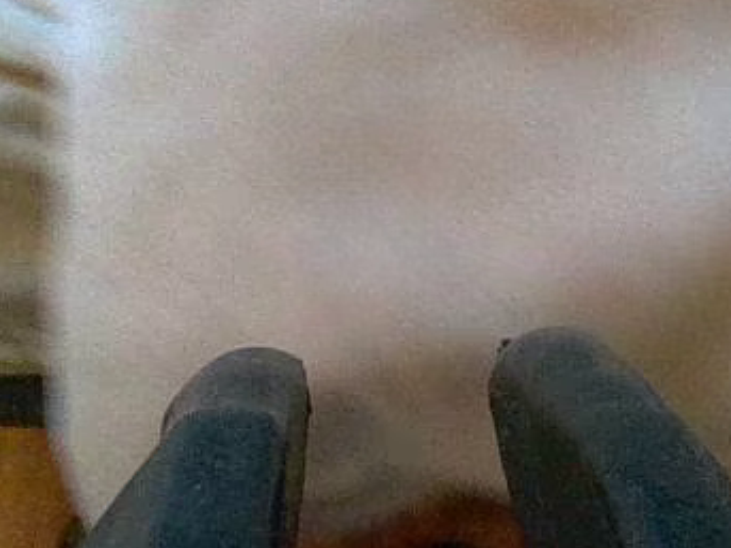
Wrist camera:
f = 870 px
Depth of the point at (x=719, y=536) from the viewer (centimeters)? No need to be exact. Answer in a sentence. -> The distance from the camera to the point at (x=719, y=536) is 6cm.
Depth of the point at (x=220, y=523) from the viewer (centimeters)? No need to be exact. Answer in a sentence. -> The distance from the camera to the point at (x=220, y=523) is 6cm.
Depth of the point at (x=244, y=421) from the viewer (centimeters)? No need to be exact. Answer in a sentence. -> The distance from the camera to the point at (x=244, y=421) is 7cm.
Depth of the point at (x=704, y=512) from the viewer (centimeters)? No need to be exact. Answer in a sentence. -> The distance from the camera to the point at (x=704, y=512) is 6cm.
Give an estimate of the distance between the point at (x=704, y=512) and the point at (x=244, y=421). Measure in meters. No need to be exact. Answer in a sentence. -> The point at (x=244, y=421) lies at a distance from the point at (x=704, y=512) of about 0.04m.
